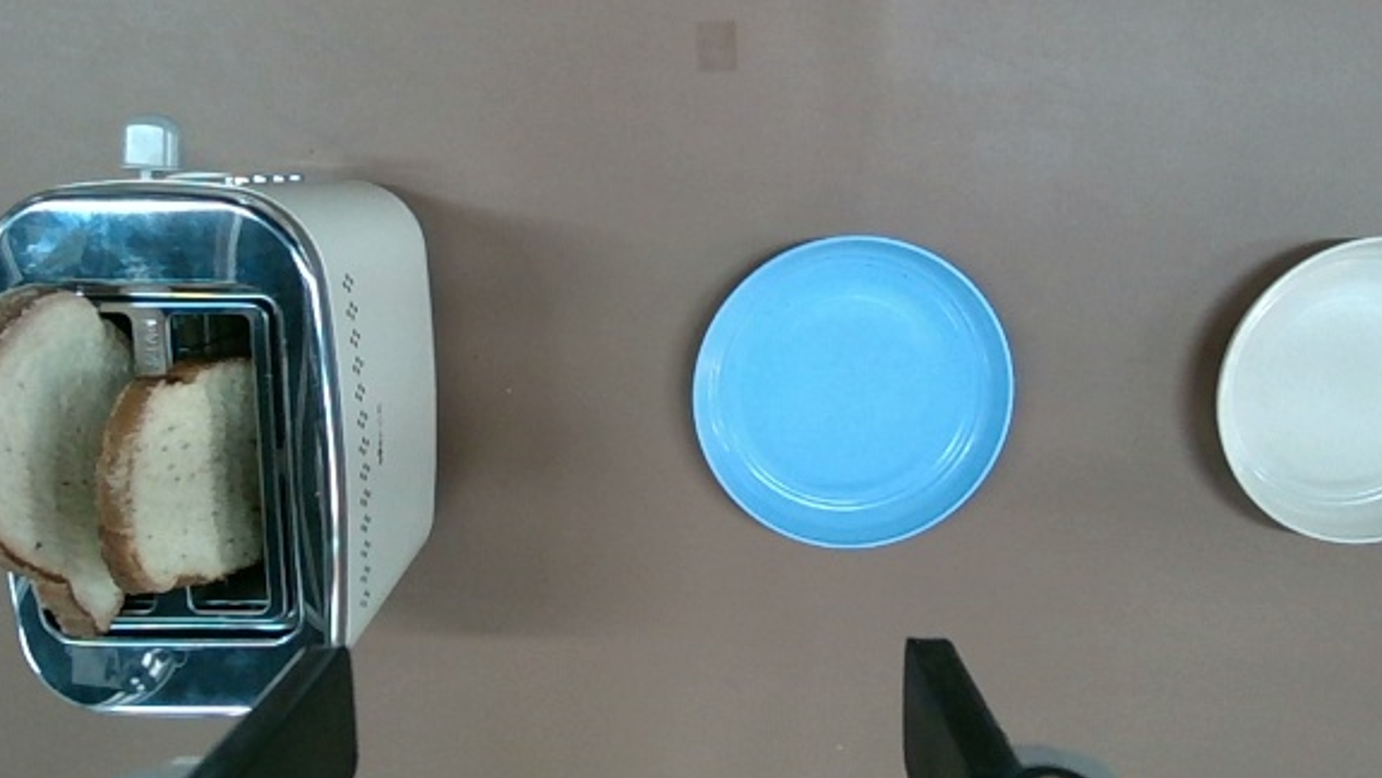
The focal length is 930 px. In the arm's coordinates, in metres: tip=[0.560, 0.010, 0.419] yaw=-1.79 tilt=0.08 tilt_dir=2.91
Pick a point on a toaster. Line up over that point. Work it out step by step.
Toaster: pixel (284, 272)
Where the gripper would land: (677, 290)
Gap right in the picture ≈ -0.166 m
Gap up in the picture ≈ 0.039 m
Picture right, in the arm's axes = (cos(yaw), sin(yaw)) = (cos(-1.79), sin(-1.79)) = (-0.217, -0.976)
Picture up, in the arm's axes = (-sin(yaw), cos(yaw)) = (0.976, -0.217)
Move = gap right × picture right + gap up × picture up = -0.166 × (-0.217, -0.976) + 0.039 × (0.976, -0.217) = (0.074, 0.154) m
Target = tip + move = (0.560, 0.010) + (0.074, 0.154) = (0.634, 0.164) m
Length of the move = √(0.074² + 0.154²) = 0.171 m
Already lined up (within 0.02 m)? 0.171 ≥ 0.02, so no
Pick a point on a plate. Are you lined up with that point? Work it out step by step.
Plate: pixel (855, 363)
Where the gripper would land: (677, 290)
Gap right in the picture ≈ 0.111 m
Gap up in the picture ≈ -0.048 m
Picture right, in the arm's axes = (cos(yaw), sin(yaw)) = (cos(-1.79), sin(-1.79)) = (-0.217, -0.976)
Picture up, in the arm's axes = (-sin(yaw), cos(yaw)) = (0.976, -0.217)
Move = gap right × picture right + gap up × picture up = 0.111 × (-0.217, -0.976) + (-0.048) × (0.976, -0.217) = (-0.071, -0.098) m
Target = tip + move = (0.560, 0.010) + (-0.071, -0.098) = (0.489, -0.088) m
Length of the move = √((-0.071)² + (-0.098)²) = 0.121 m
Lined up (within 0.02 m)? 0.121 ≥ 0.02, so no
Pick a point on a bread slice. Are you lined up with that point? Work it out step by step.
Bread slice: pixel (17, 399)
Where the gripper would land: (677, 290)
Gap right in the picture ≈ -0.254 m
Gap up in the picture ≈ -0.003 m
Picture right, in the arm's axes = (cos(yaw), sin(yaw)) = (cos(-1.79), sin(-1.79)) = (-0.217, -0.976)
Picture up, in the arm's axes = (-sin(yaw), cos(yaw)) = (0.976, -0.217)
Move = gap right × picture right + gap up × picture up = -0.254 × (-0.217, -0.976) + (-0.003) × (0.976, -0.217) = (0.052, 0.249) m
Target = tip + move = (0.560, 0.010) + (0.052, 0.249) = (0.612, 0.259) m
Length of the move = √(0.052² + 0.249²) = 0.254 m
Lined up (within 0.02 m)? 0.254 ≥ 0.02, so no
